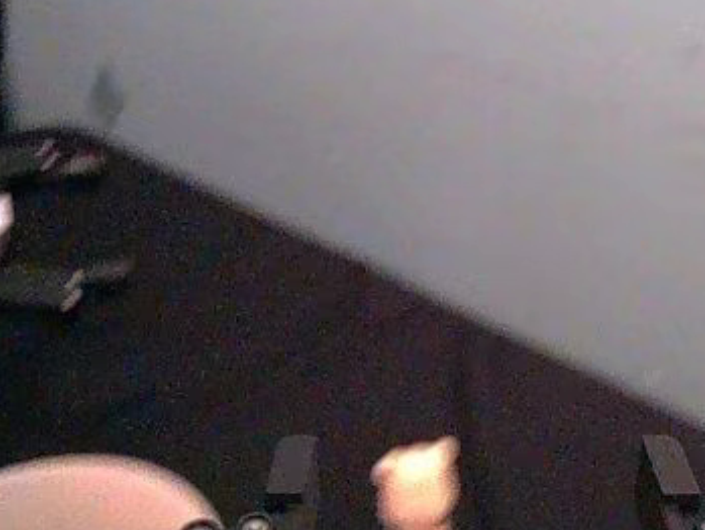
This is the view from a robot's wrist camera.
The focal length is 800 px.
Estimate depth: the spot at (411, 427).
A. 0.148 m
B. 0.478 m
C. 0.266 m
B.
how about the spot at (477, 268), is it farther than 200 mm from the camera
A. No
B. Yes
B.
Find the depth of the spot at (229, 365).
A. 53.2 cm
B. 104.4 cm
A.
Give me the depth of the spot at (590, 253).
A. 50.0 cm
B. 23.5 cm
A.
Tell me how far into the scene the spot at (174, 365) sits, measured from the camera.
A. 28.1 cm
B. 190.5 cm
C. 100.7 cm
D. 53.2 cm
D.
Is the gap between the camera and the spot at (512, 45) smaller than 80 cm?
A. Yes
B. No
A.
